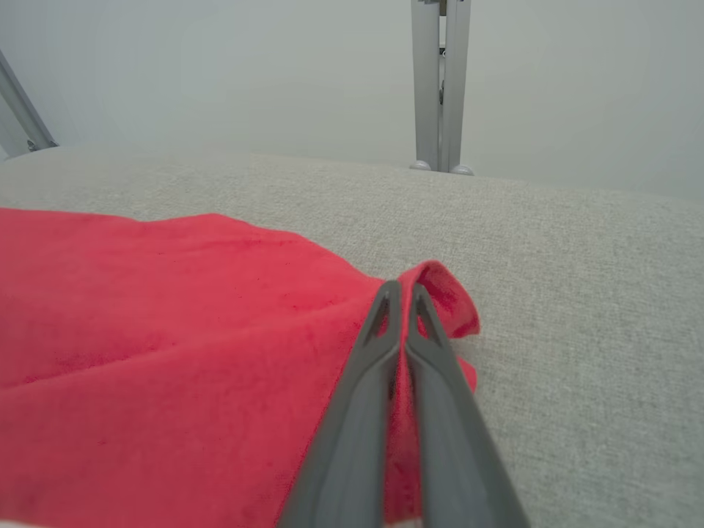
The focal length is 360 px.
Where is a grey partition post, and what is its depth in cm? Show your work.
Pixel: (440, 96)
Edges: (414, 87), (464, 87)
Apparent span = 464 − 414 = 50 px
Real span ≈ 7.3 cm
Distance = focal length × real span / apparent span = 360 × 7.3 / 50 = 52.6 cm
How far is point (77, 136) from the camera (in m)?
0.847
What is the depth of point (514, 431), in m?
0.131
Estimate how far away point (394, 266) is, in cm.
20.3
